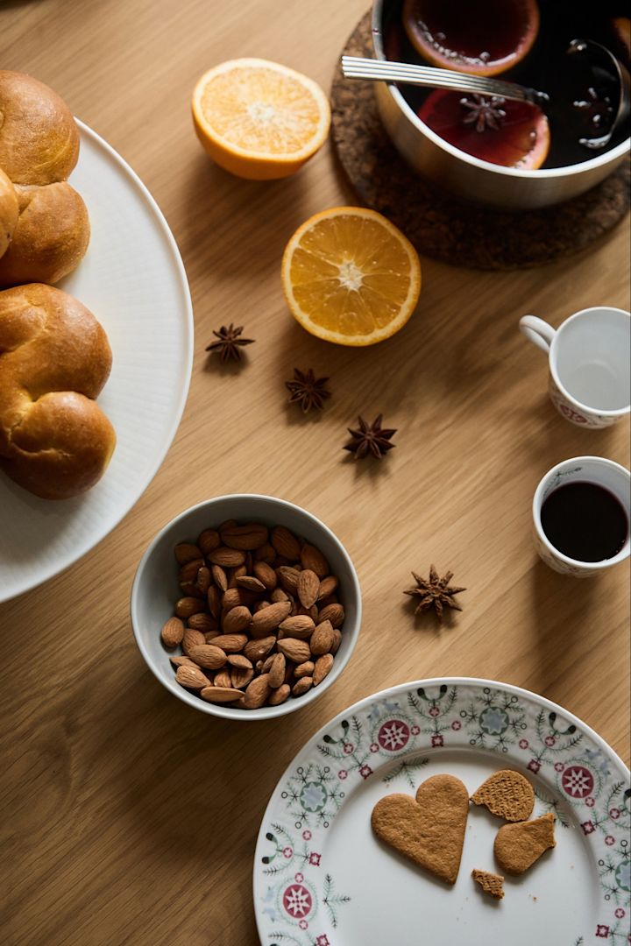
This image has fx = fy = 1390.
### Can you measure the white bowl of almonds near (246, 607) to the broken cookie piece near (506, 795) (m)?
0.171 meters.

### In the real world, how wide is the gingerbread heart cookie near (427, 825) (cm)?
5.0 centimeters.

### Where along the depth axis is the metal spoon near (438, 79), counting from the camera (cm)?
73.5 centimeters.

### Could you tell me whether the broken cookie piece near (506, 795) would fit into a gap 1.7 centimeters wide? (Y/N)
N.

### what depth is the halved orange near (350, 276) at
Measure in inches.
29.9 inches.

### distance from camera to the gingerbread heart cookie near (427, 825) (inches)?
28.8 inches.

